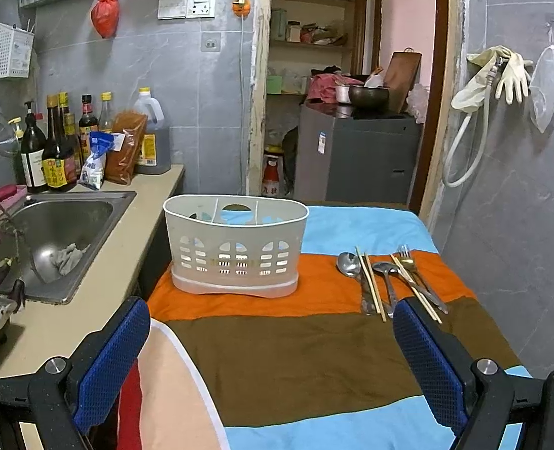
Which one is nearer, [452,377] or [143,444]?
[452,377]

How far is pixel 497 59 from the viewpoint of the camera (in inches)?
28.85

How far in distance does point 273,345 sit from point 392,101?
5.024 ft

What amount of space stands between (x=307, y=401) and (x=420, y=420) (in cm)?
12.7

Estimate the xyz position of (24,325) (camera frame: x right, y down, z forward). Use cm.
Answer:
(-35.1, 14.5, 31.1)

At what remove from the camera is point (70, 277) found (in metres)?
0.416

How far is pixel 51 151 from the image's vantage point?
661mm

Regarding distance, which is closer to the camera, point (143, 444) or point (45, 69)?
point (143, 444)

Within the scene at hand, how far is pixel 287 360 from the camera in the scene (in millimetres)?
339

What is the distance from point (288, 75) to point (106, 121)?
160.9 cm

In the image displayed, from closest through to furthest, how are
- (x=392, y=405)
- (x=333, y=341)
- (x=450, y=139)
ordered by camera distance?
(x=392, y=405) < (x=333, y=341) < (x=450, y=139)

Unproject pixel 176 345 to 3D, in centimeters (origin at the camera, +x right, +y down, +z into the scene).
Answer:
(-12.1, 14.6, 34.2)

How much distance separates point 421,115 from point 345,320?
1.142 meters

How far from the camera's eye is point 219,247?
388 mm

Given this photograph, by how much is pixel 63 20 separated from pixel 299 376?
1.131 meters

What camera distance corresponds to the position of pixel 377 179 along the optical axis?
4.881 ft

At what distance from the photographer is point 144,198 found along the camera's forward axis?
2.328 feet

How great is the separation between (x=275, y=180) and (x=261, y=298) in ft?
5.137

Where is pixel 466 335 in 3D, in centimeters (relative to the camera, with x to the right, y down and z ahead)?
(27.6, 16.3, 37.3)

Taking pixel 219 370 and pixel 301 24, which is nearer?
pixel 219 370

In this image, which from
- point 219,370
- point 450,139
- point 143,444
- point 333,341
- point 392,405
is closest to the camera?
point 143,444

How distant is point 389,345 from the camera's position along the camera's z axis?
360mm

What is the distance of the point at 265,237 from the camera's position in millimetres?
387
